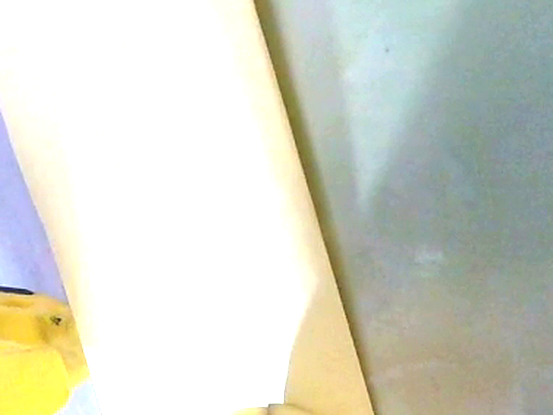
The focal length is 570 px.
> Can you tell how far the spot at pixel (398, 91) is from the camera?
Around 5.9 cm.
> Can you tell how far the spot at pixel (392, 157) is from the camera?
Around 6.2 cm.
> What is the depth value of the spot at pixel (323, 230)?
Around 7.3 cm.
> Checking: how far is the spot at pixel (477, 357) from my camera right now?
Around 6.1 cm.
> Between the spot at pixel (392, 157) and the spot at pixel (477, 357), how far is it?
Around 2.3 cm.
